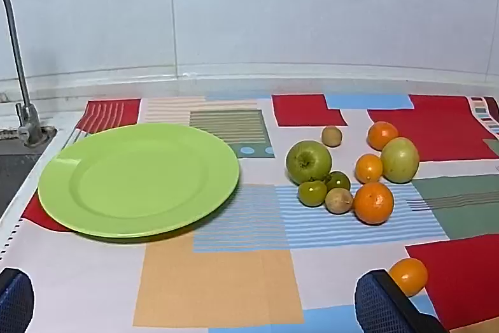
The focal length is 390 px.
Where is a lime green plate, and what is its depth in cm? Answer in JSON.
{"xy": [133, 180], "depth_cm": 43.6}
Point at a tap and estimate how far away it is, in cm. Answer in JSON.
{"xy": [30, 132], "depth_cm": 54.5}
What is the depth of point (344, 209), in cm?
36.6
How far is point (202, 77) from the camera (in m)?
0.613
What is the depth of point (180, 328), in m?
0.270
